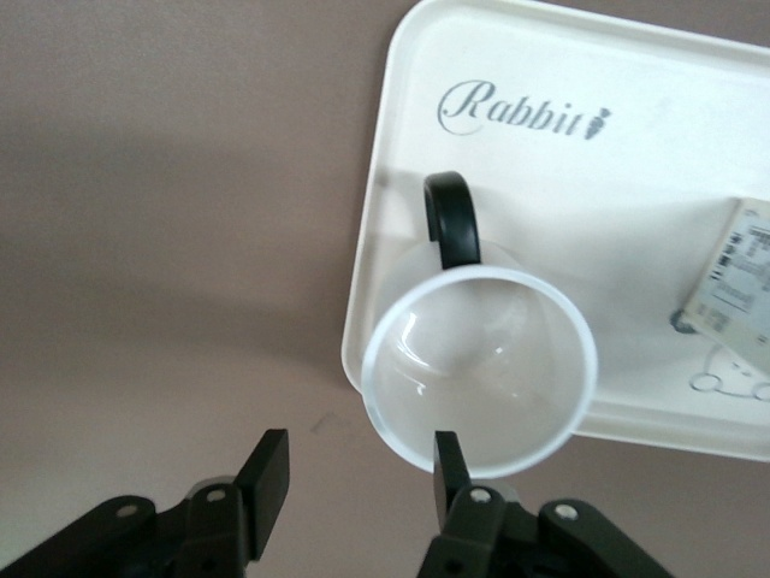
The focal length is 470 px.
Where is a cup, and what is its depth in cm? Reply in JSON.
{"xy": [479, 352], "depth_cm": 27.7}
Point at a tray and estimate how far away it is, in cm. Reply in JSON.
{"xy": [608, 139], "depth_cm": 24.1}
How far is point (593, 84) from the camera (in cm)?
23.3
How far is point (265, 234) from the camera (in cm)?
25.8
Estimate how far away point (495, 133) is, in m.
0.240
